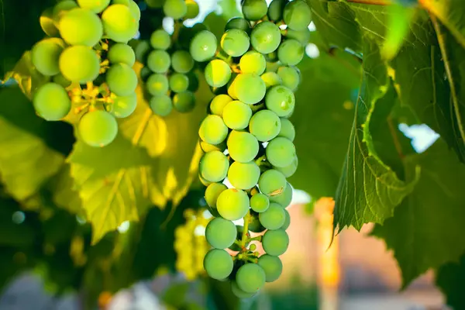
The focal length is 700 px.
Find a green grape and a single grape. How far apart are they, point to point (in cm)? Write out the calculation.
Green grape: pixel (79, 64), depth ≈ 22.8 cm
Single grape: pixel (80, 27), depth ≈ 23.0 cm
Difference across the image ≈ 1.2 cm
Depth difference = 23.0 − 22.8 = 0.2 cm
Total distance = √(difference across the image² + depth difference²) = √(1.2² + 0.2²) = 1.2 cm
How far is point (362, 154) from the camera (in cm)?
27.6
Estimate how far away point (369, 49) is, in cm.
28.6
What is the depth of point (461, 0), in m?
0.274
